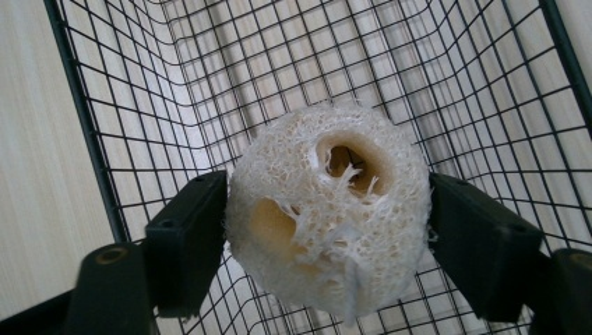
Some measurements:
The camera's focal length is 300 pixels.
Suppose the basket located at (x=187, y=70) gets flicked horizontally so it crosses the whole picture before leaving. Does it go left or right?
right
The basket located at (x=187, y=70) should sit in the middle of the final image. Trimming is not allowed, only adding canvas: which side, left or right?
left
